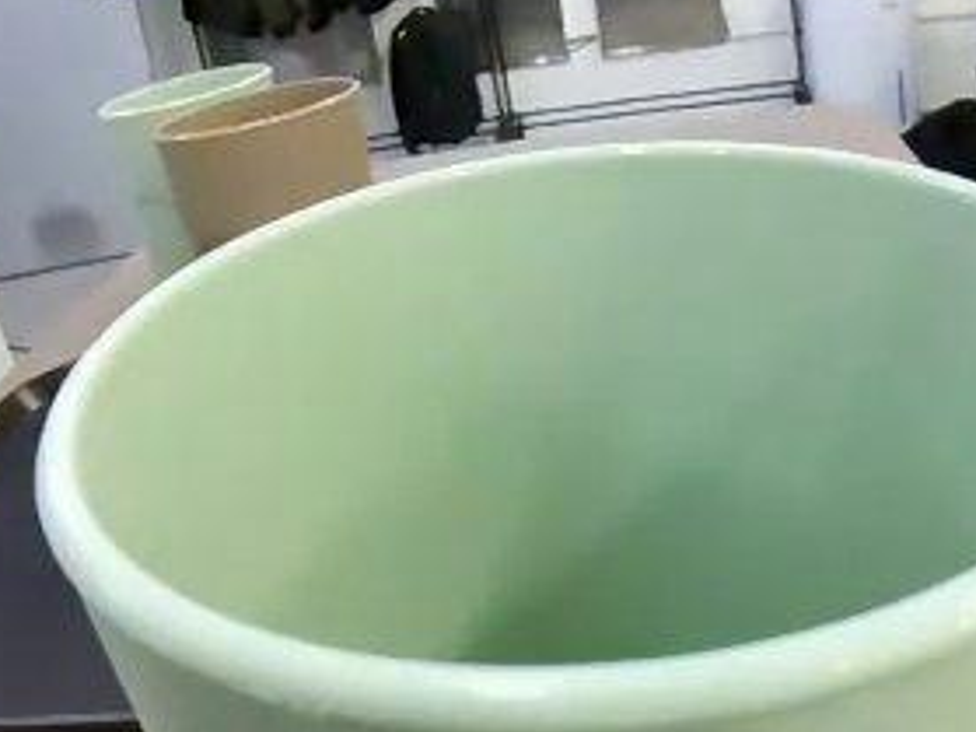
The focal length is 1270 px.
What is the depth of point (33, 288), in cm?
409.9
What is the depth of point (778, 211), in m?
0.116
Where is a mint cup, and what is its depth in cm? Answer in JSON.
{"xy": [599, 555], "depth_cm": 13.6}
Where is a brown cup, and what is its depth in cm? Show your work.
Location: (250, 159)
Opposite edges: (174, 190), (361, 120)
Apparent size = sqrt((361 - 174)**2 + (190 - 120)**2) = 200 px
Physical size ~ 7.8 cm
Depth = focal length * physical size / apparent size = 1270 * 7.8 / 200 = 49.5 cm
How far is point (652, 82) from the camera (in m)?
4.201
